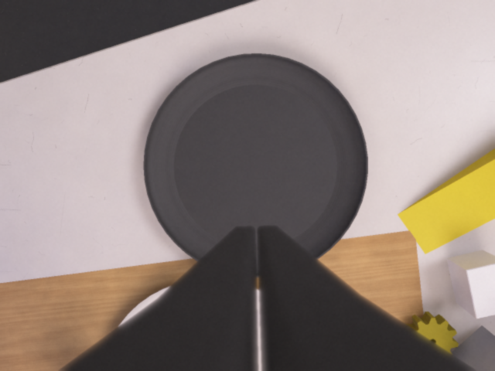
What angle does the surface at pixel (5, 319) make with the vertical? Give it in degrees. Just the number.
90

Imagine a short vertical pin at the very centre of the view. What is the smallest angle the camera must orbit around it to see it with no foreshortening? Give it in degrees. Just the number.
84

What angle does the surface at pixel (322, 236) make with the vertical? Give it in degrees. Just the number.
67

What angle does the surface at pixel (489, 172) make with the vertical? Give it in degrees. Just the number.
76

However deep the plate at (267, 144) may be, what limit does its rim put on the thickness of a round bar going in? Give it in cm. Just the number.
21.6

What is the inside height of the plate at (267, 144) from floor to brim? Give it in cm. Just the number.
1.3

